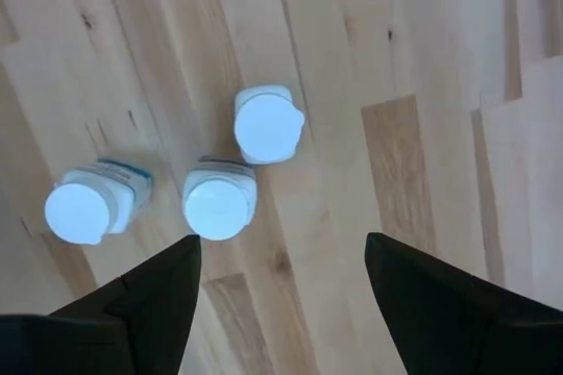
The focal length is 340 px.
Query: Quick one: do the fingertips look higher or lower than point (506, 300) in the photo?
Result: The fingertips are higher in the photo.
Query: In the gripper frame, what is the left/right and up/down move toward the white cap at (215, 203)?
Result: Aligning the claw with the white cap at (215, 203) in the end effector's frame takes 0.033 m left and 0.022 m down.
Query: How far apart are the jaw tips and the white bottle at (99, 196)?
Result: The Euclidean distance from the gripper fingertips to the white bottle at (99, 196) is 0.139 m.
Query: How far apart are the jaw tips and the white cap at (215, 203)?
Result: The Euclidean distance from the gripper fingertips to the white cap at (215, 203) is 0.102 m.
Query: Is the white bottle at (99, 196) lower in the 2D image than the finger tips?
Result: No.
